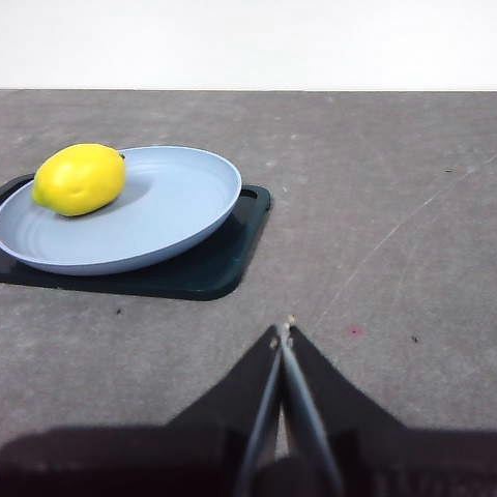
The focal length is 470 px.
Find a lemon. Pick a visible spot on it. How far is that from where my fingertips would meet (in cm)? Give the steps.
Where the fingertips would meet: pixel (282, 337), depth ~ 13.4 cm
Lemon: pixel (82, 176), depth ~ 38.3 cm
Forward = object depth - fingertip depth = 38.3 - 13.4 = 24.9 cm
Right of the fingertips ~ -16.4 cm
Down from the fingertips ~ -8.4 cm
Distance = sqrt(forward**2 + right**2 + down**2) = sqrt(24.9**2 + (-16.4)**2 + (-8.4)**2) = 31.0 cm
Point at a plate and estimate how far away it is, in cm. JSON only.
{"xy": [181, 191], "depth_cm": 43.8}
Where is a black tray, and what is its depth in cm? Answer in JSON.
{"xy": [208, 271], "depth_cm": 34.6}
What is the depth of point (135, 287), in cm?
33.4
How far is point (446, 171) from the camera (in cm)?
48.2
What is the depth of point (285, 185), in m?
0.470
